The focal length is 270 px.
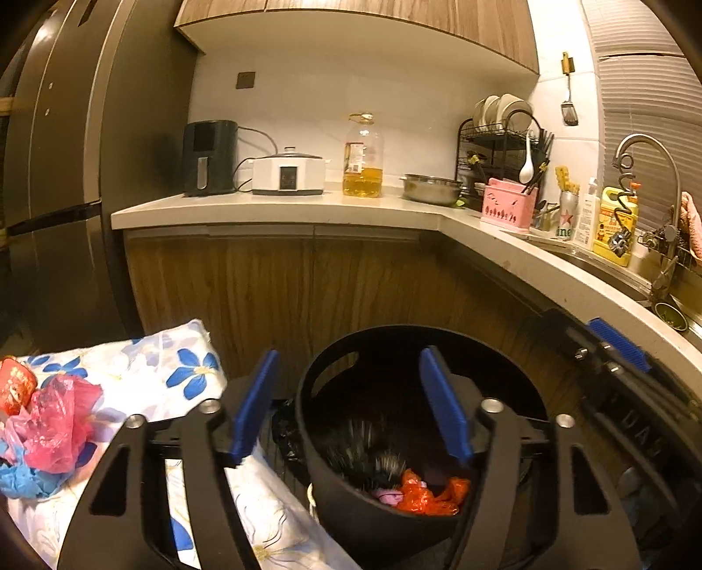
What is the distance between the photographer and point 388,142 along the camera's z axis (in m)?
1.11

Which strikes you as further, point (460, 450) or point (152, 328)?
point (152, 328)

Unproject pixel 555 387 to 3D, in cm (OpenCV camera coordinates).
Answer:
(31.8, 15.5, 30.7)

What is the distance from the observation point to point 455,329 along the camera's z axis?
65.1 cm

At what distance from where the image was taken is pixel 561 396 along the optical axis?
291 mm

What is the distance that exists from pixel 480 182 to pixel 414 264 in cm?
68.0

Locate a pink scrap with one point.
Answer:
(388, 496)

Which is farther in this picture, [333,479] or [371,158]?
[371,158]

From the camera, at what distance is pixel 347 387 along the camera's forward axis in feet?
0.97

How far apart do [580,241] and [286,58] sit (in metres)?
1.39

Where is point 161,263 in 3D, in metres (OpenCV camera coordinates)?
(-0.552, -0.069, 0.660)

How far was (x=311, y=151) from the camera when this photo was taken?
3.554ft

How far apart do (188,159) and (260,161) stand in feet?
0.95

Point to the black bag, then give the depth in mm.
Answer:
(364, 456), 279 mm

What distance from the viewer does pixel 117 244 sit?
1.952 feet

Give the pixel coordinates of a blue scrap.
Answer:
(22, 478)

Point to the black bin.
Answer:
(307, 395)

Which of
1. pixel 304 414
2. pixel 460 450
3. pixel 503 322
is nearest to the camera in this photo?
pixel 460 450

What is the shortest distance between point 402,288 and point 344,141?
0.74 meters

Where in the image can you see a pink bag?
(57, 421)

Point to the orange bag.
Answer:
(421, 496)

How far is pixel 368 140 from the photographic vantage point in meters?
0.91

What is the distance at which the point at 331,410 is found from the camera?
0.925 ft
